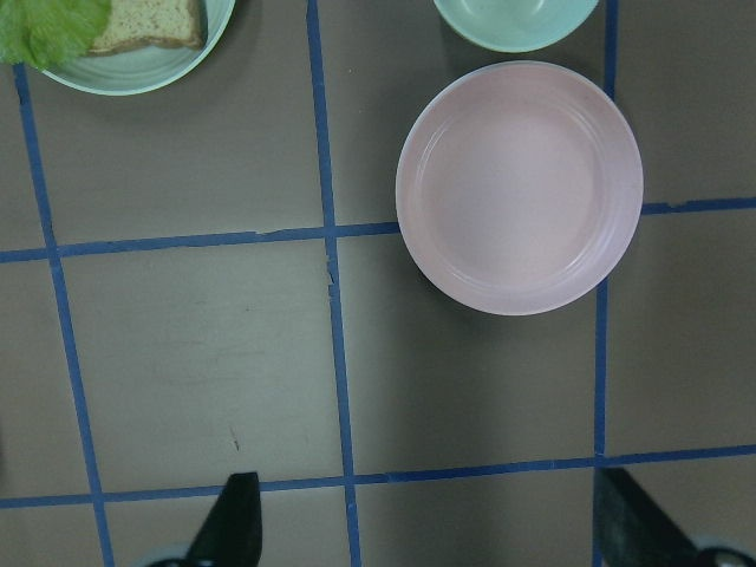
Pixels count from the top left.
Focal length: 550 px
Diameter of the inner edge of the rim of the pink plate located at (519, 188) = 19.3cm
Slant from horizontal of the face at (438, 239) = 22°
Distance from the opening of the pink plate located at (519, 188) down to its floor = 2.3cm
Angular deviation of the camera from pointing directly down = 11°
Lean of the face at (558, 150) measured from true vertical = 85°
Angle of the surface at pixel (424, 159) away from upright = 63°
